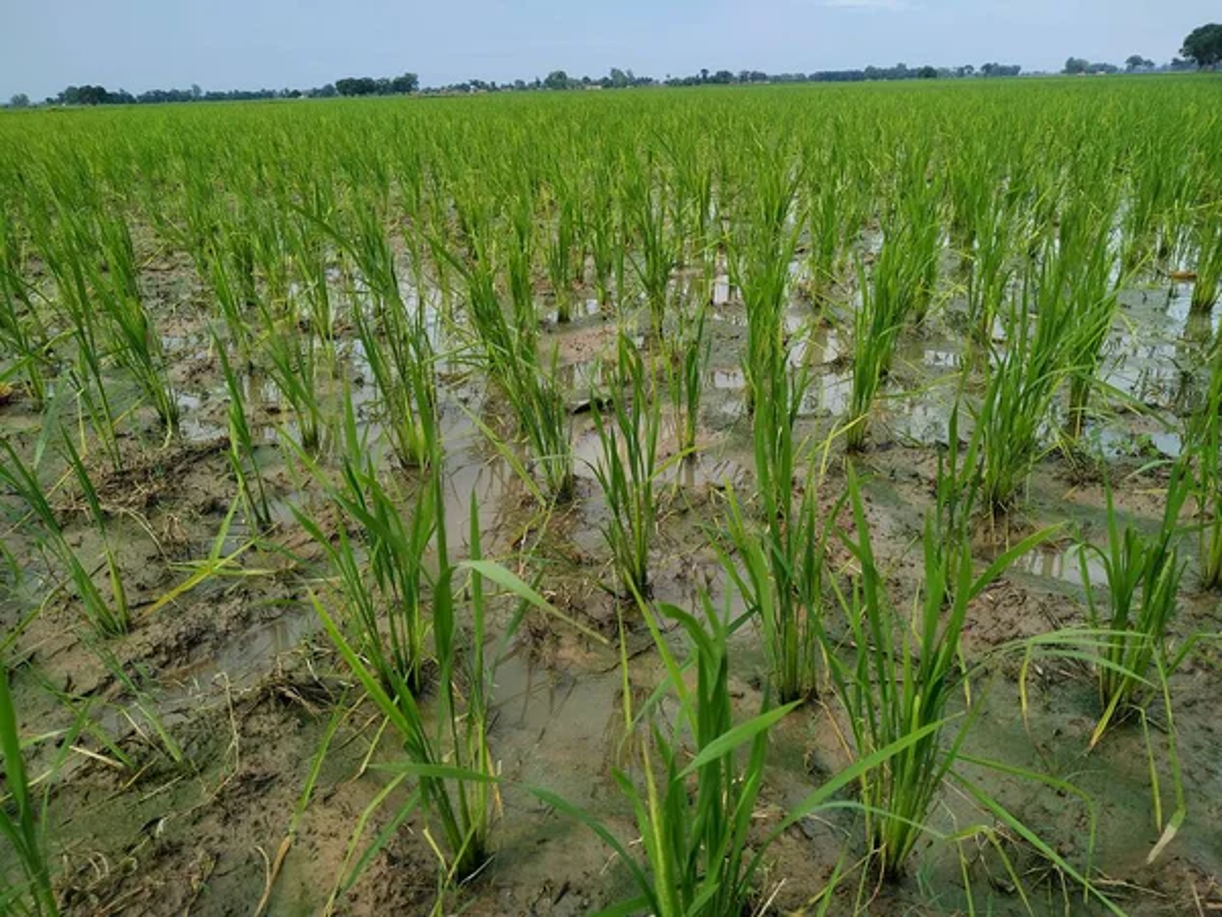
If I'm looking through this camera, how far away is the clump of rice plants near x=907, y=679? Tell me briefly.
Approximately 963 mm.

